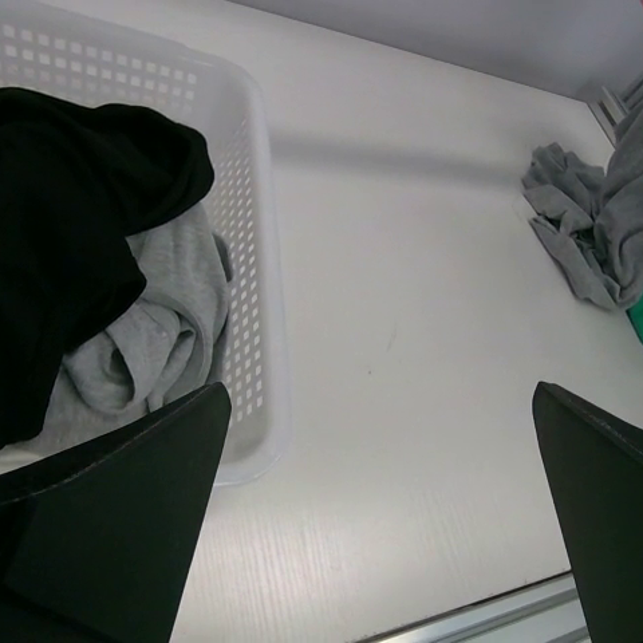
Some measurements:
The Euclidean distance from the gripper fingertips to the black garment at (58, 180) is 21.9 cm.
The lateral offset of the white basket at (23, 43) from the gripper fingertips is 26.4 cm left.
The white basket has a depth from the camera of 38.2 cm.
